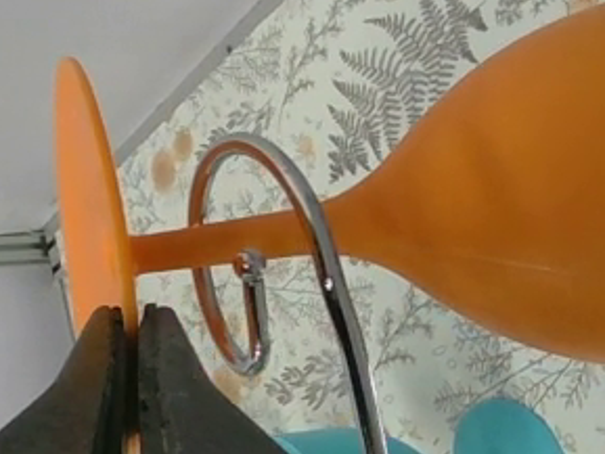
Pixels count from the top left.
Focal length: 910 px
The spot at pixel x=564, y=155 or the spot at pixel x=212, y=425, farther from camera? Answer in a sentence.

Given the spot at pixel x=564, y=155 and the spot at pixel x=212, y=425, the farther one from the lens is the spot at pixel x=564, y=155.

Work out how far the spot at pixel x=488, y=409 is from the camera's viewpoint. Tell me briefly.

The spot at pixel x=488, y=409 sits 54 centimetres from the camera.

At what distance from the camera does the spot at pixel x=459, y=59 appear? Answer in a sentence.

From the viewpoint of this photo, the spot at pixel x=459, y=59 is 55 centimetres away.

